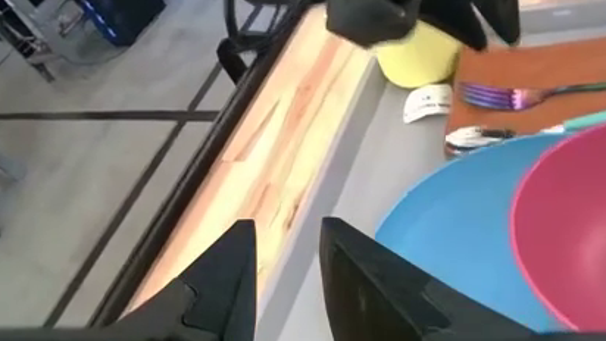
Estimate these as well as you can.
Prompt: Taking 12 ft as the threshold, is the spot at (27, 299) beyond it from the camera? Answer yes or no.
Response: no

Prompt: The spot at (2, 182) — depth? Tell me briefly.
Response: The spot at (2, 182) sits about 9.7 ft away.

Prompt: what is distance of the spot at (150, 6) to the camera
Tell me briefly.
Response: I'd estimate 11.5 ft.

